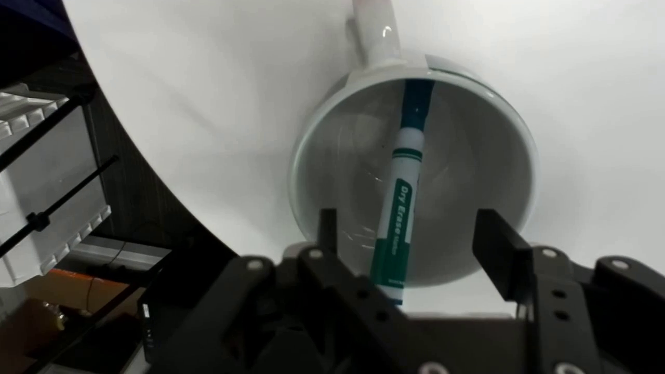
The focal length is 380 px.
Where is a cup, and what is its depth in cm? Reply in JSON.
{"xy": [529, 155], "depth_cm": 16.7}
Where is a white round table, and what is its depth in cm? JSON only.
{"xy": [208, 141], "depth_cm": 29.1}
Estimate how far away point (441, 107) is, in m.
0.248
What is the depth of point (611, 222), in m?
0.284
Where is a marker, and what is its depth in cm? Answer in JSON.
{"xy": [399, 212], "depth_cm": 20.5}
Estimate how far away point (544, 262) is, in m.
0.118
